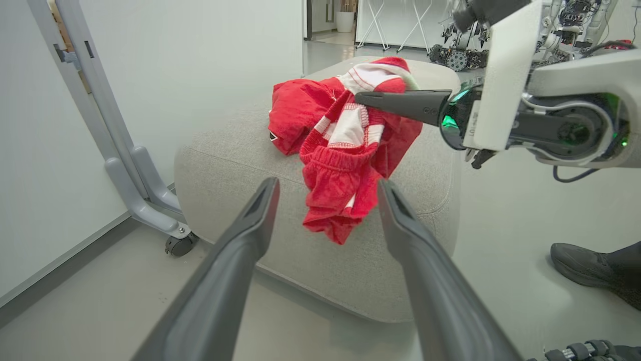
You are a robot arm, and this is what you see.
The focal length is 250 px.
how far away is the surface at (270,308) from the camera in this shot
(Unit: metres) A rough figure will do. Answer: 0.54 m
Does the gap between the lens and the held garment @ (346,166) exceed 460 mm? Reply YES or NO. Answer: NO
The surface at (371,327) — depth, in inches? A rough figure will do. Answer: 20 in
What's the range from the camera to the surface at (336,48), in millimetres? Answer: 3918 mm
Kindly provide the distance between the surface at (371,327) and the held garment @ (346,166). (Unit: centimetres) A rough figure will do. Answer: 47 cm
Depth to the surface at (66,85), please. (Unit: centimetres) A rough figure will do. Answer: 48 cm
